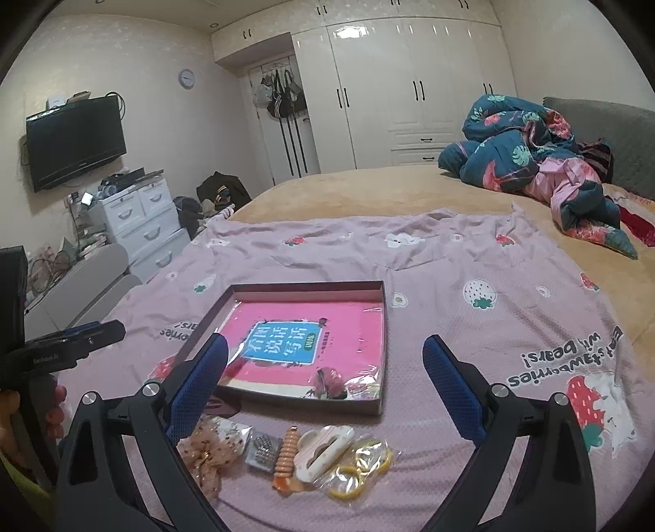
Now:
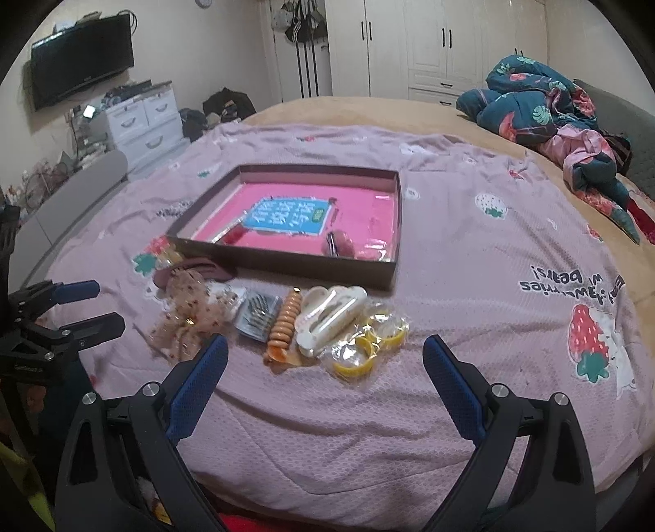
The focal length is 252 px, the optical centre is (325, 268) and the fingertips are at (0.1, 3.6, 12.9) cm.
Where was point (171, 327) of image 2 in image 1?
[190, 459]
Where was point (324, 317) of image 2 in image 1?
[318, 454]
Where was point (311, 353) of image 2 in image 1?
[310, 483]
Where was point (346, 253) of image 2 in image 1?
[335, 390]
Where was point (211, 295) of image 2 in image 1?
[220, 432]
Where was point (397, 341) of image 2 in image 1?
[384, 468]
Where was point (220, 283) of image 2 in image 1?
[226, 419]
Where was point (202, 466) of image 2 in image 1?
out of view
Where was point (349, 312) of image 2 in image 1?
[339, 450]
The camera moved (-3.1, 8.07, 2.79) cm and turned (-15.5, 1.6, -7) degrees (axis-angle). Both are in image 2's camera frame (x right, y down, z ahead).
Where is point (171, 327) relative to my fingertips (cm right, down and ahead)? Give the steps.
Match in image 1: (190, 459)
Lens distortion: too large to triangulate
Estimated depth ≈ 20.7 cm
Right of the camera ≈ -15.0 cm
Down from the camera ≈ 5.7 cm
Offset = (right, down, depth) - fingertips = (-15.0, 5.7, 20.7) - (0.1, 3.6, 12.9) = (-15.1, 2.1, 7.8) cm
Would the fingertips close on that exact spot? no
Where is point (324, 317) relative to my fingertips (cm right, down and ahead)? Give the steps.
Match in image 1: (318, 454)
Lens distortion: too large to triangulate
Estimated depth ≈ 21.3 cm
Right of the camera = (x - centre x) · depth / focal length = (324 - 325) · 21.3 / 252 = -0.1 cm
Down from the camera = (y - centre y) · depth / focal length = (317 - 268) · 21.3 / 252 = 4.1 cm
Offset = (right, down, depth) - fingertips = (-0.1, 4.1, 21.3) - (0.1, 3.6, 12.9) = (-0.2, 0.5, 8.4) cm
Would the fingertips close on that exact spot? no
